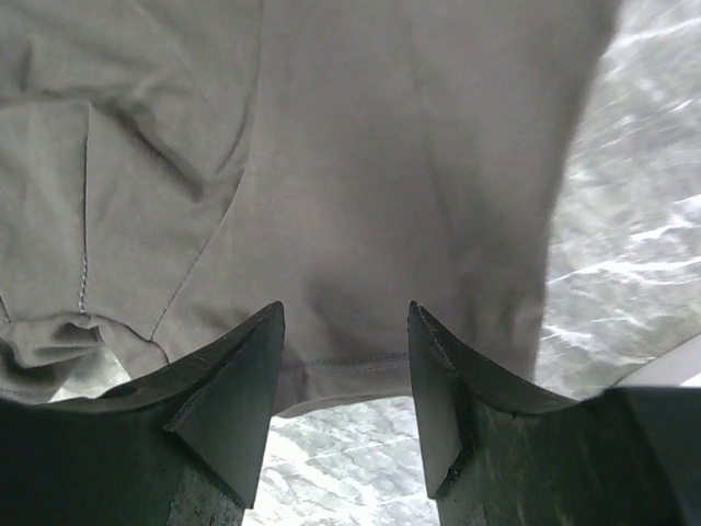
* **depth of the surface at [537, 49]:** 14 centimetres
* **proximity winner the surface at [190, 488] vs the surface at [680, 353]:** the surface at [190, 488]
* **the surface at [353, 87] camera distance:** 14 centimetres
